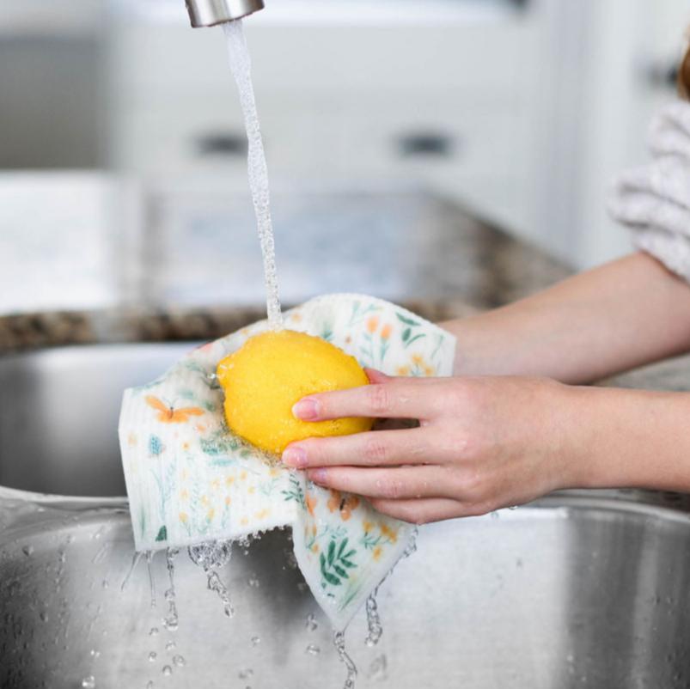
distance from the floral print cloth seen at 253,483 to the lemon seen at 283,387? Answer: 0.055 metres.
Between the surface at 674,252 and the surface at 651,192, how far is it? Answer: 0.043 metres.
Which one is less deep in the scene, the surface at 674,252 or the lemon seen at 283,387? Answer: The lemon seen at 283,387.
